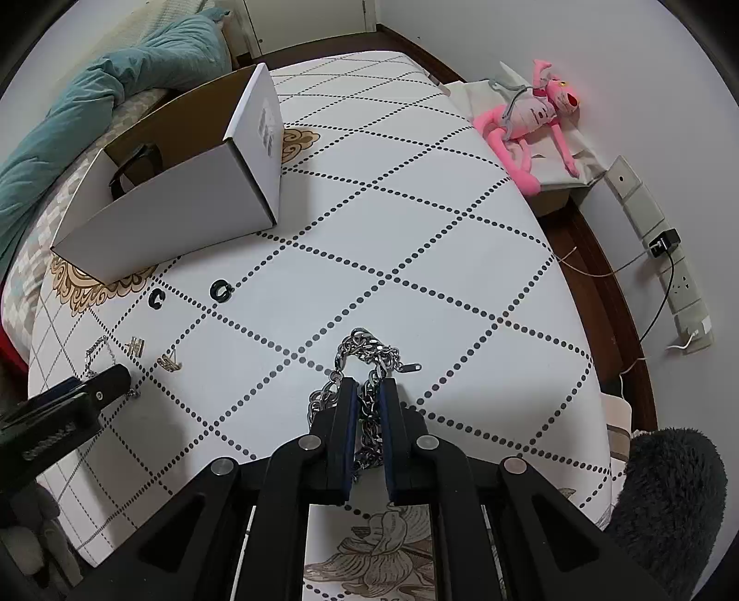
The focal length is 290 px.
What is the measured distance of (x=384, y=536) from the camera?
0.348 ft

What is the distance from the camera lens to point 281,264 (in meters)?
0.16

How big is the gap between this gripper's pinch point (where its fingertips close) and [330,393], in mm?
19

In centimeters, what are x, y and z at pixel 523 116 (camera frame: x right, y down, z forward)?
(36.5, -46.1, 47.3)

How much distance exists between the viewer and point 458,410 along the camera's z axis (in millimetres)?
125

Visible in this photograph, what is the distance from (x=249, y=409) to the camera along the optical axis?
132mm

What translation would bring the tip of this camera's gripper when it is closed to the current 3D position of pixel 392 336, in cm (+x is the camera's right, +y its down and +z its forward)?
(1.1, -2.5, 1.0)

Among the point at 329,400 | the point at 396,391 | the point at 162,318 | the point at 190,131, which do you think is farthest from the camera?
the point at 190,131

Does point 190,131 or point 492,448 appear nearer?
point 492,448

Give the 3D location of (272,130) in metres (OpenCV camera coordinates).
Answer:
(-0.069, -0.133, 0.166)

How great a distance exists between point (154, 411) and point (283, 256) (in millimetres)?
129

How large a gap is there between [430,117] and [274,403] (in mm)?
243

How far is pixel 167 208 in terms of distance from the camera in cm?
12.4

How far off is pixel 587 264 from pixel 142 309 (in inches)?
34.89

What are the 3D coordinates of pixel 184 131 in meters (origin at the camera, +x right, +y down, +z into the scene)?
(-0.162, -0.161, 0.173)

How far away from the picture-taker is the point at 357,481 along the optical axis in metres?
0.12

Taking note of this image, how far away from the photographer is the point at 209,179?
117 mm

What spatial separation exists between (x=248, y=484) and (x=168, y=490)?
0.12 m

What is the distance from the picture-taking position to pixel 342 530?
0.356 ft

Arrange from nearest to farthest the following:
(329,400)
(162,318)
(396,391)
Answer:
(396,391) < (329,400) < (162,318)

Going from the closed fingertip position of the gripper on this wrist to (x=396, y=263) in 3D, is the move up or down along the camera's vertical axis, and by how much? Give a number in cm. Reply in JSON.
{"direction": "up", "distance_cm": 6.4}

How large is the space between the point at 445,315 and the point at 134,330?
20.7 centimetres

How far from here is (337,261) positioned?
0.15 metres

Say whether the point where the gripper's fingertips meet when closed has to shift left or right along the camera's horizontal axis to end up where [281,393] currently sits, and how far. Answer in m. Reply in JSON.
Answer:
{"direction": "left", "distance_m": 0.044}

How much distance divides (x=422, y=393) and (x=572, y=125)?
2.479ft

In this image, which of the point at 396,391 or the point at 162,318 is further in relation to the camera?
the point at 162,318

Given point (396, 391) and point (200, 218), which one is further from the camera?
point (200, 218)
